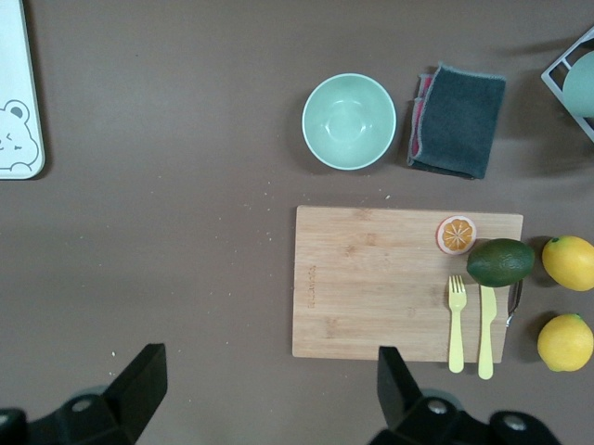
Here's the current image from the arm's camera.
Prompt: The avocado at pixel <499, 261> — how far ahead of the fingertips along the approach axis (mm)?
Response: 300 millimetres

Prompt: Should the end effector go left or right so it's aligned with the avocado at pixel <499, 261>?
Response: Right

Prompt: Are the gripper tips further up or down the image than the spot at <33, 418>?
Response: Up

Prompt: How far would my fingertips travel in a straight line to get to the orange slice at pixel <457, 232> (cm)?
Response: 42.7 centimetres

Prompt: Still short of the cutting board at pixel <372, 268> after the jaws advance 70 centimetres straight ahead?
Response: No

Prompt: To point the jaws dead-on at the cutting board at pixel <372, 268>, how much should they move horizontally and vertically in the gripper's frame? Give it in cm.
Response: Right by 12.3 centimetres and down by 4.9 centimetres

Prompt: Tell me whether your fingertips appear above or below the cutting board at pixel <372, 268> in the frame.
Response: Below

